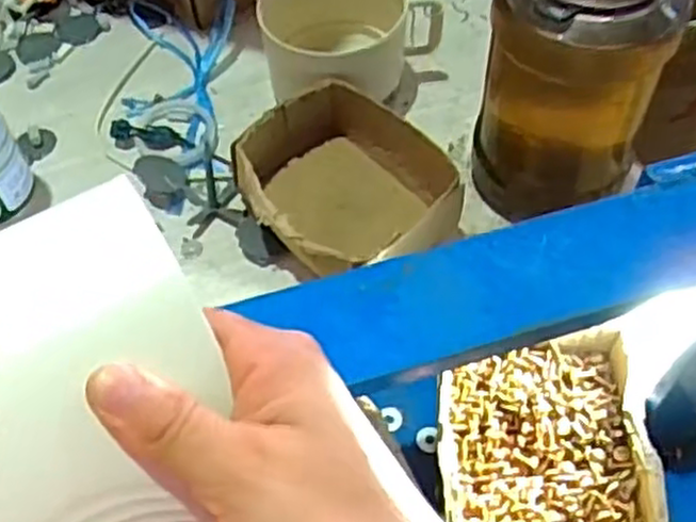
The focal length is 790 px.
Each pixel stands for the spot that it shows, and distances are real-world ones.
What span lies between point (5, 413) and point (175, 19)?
522 mm

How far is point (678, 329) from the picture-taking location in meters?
0.406

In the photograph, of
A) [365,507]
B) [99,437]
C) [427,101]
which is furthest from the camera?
[427,101]

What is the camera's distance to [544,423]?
433mm

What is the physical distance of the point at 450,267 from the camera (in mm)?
327

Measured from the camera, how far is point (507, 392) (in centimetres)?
44.5

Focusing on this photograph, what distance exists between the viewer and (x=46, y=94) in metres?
0.642

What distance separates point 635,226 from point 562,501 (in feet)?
0.500

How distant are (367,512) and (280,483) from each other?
0.083 feet

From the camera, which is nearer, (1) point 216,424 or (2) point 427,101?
(1) point 216,424

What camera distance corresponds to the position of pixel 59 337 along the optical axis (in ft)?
0.812

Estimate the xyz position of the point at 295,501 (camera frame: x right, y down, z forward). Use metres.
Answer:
(-0.014, 0.066, 0.217)

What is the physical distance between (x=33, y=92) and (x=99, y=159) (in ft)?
0.338

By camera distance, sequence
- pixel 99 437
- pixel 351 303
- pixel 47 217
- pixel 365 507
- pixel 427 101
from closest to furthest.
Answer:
pixel 365 507 < pixel 99 437 < pixel 47 217 < pixel 351 303 < pixel 427 101

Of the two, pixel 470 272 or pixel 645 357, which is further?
pixel 645 357

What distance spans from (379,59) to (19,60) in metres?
0.315

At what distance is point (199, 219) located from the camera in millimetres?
560

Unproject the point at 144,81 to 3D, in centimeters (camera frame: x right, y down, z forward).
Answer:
(-16.8, -14.8, 64.7)

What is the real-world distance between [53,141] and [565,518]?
0.457 m

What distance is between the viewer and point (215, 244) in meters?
0.554

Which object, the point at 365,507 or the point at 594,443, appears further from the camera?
the point at 594,443

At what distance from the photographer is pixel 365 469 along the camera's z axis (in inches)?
8.97

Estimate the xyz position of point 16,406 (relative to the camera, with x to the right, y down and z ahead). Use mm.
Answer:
(-101, 44, 237)
